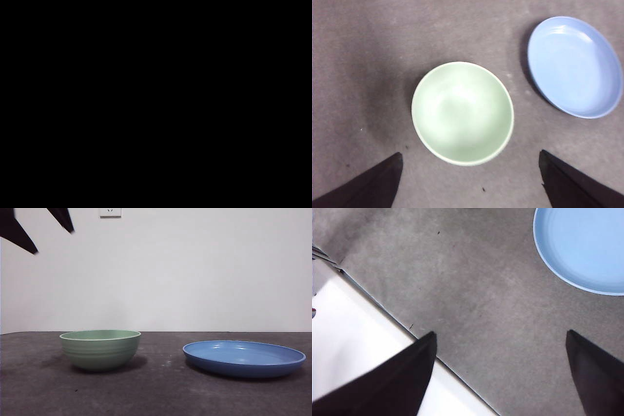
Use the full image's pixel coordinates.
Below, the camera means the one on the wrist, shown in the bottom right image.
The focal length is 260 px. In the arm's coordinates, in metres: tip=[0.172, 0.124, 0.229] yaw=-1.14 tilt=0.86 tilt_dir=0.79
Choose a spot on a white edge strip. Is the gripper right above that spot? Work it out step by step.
White edge strip: pixel (352, 329)
Going straight down, the gripper lands at: (568, 371)
Error right in the image ≈ -0.340 m
Error up in the image ≈ 0.069 m
Image right, in the arm's axes = (cos(yaw), sin(yaw)) = (cos(-1.14), sin(-1.14)) = (0.418, -0.909)
Image up, in the arm's axes = (-sin(yaw), cos(yaw)) = (0.909, 0.418)
Move = error right × image right + error up × image up = -0.340 × (0.418, -0.909) + 0.069 × (0.909, 0.418) = (-0.079, 0.338) m
Goal = tip + move = (0.172, 0.124) + (-0.079, 0.338) = (0.093, 0.462) m
Length of the move = √((-0.079)² + 0.338²) = 0.347 m
Lined up (within 0.02 m)? 0.347 ≥ 0.02, so no
